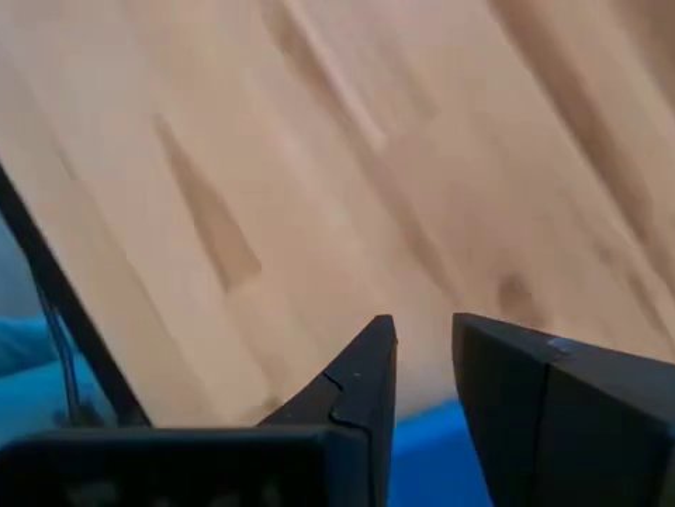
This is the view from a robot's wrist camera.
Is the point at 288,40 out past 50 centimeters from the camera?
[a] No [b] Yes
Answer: [a] No
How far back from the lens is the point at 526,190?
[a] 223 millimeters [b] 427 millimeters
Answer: [a] 223 millimeters
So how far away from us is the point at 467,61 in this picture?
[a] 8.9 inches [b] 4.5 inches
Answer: [a] 8.9 inches
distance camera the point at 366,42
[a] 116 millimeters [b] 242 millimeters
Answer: [b] 242 millimeters
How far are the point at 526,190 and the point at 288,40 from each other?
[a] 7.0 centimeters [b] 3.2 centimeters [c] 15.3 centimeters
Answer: [c] 15.3 centimeters
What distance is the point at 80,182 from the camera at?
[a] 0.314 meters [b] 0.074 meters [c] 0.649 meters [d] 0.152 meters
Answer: [a] 0.314 meters
